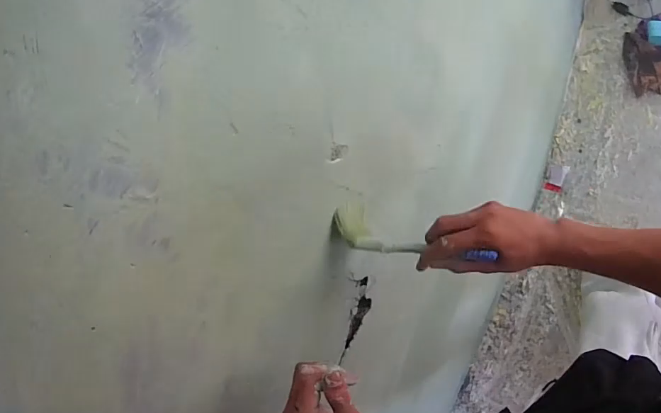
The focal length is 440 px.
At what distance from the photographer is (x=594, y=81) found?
1.26 metres

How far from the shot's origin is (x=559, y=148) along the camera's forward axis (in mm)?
1313

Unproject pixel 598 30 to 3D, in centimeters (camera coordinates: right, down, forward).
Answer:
(95.7, -60.9, 124.2)

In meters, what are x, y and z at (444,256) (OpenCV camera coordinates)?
(0.114, 0.052, 0.427)

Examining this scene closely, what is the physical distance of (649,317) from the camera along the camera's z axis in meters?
0.56

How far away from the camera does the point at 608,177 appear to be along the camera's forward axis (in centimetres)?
122.0

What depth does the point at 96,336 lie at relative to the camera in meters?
0.30

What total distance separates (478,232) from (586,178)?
1098 mm

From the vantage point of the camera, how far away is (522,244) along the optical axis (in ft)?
1.29

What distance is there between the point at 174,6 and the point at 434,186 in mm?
508

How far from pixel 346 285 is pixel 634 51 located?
1299 mm

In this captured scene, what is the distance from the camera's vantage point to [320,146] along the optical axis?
1.447 feet

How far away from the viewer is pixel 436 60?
1.835 ft

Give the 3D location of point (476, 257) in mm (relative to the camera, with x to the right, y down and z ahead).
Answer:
(144, 53, 414)

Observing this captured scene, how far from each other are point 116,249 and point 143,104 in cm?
11.0

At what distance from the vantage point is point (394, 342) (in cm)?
76.3

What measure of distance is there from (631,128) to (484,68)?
873 millimetres
